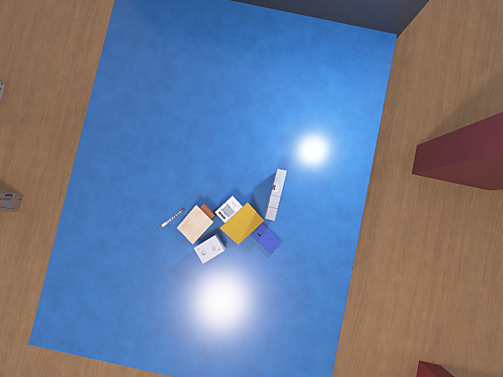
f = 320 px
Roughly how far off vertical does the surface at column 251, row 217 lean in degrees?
47
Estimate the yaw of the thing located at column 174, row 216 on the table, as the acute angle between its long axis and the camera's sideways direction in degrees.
38
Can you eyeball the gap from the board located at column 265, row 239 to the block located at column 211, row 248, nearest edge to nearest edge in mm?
108
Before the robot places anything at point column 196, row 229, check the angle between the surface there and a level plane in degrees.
32
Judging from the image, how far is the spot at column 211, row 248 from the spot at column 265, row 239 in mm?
202
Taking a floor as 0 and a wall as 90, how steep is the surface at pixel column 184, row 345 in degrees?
0
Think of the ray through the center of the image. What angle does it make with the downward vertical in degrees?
4
